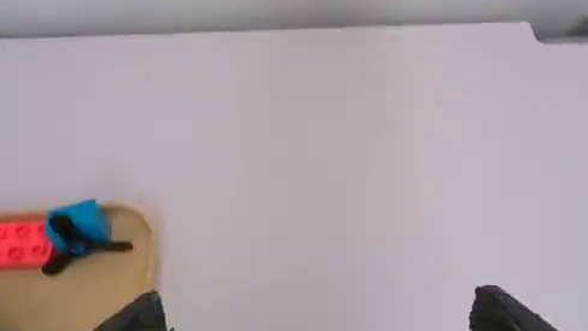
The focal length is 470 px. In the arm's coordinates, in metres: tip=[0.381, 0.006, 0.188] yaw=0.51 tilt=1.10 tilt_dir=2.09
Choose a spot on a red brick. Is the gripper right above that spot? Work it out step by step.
Red brick: pixel (0, 245)
Going straight down, the gripper lands: below the picture
Error right in the picture ≈ -0.225 m
Error up in the picture ≈ 0.110 m
Picture right, in the arm's axes = (cos(yaw), sin(yaw)) = (cos(0.51), sin(0.51)) = (0.873, 0.488)
Picture up, in the arm's axes = (-sin(yaw), cos(yaw)) = (-0.488, 0.873)
Move = error right × picture right + error up × picture up = -0.225 × (0.873, 0.488) + 0.110 × (-0.488, 0.873) = (-0.250, -0.014) m
New position = tip + move = (0.381, 0.006) + (-0.250, -0.014) = (0.131, -0.008) m
Length of the move = √((-0.250)² + (-0.014)²) = 0.250 m
Lined up (within 0.02 m)? 0.250 ≥ 0.02, so no
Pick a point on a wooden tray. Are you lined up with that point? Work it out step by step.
Wooden tray: pixel (103, 296)
Going straight down, the gripper lands: below the picture
Error right in the picture ≈ -0.149 m
Error up in the picture ≈ 0.078 m
Picture right, in the arm's axes = (cos(yaw), sin(yaw)) = (cos(0.51), sin(0.51)) = (0.873, 0.488)
Picture up, in the arm's axes = (-sin(yaw), cos(yaw)) = (-0.488, 0.873)
Move = error right × picture right + error up × picture up = -0.149 × (0.873, 0.488) + 0.078 × (-0.488, 0.873) = (-0.168, -0.005) m
New position = tip + move = (0.381, 0.006) + (-0.168, -0.005) = (0.213, 0.001) m
Length of the move = √((-0.168)² + (-0.005)²) = 0.168 m
Lined up (within 0.02 m)? 0.168 ≥ 0.02, so no
